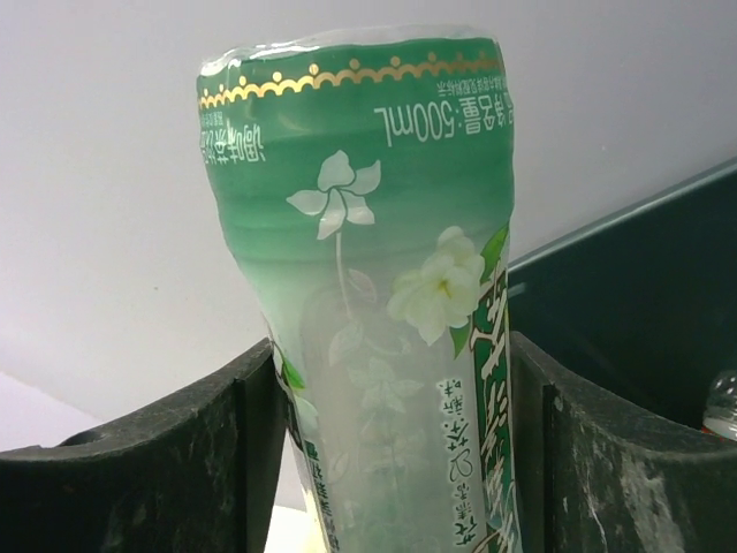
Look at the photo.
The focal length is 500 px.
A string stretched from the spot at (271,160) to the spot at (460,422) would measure 0.065 m.
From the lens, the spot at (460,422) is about 0.105 m away.
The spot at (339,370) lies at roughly 0.102 m from the camera.
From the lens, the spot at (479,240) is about 0.096 m away.
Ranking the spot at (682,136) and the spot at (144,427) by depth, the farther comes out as the spot at (682,136).
